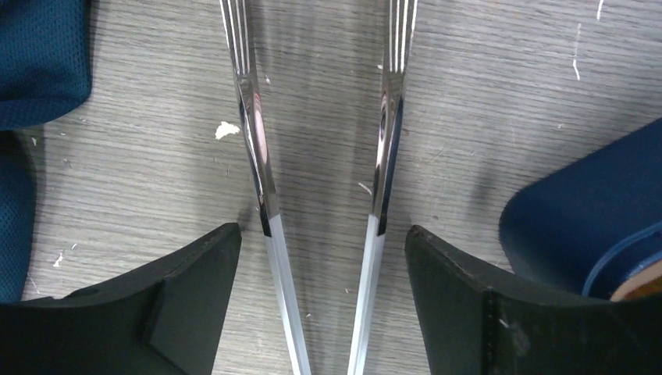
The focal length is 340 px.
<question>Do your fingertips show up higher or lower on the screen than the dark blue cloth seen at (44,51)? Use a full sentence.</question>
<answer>The fingertips are lower in the image.</answer>
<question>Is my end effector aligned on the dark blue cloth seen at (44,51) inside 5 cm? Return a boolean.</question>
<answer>False</answer>
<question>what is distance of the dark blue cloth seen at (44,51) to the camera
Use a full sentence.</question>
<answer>The dark blue cloth seen at (44,51) sits about 12.3 cm away.</answer>
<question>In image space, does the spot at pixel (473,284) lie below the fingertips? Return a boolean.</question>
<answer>True.</answer>
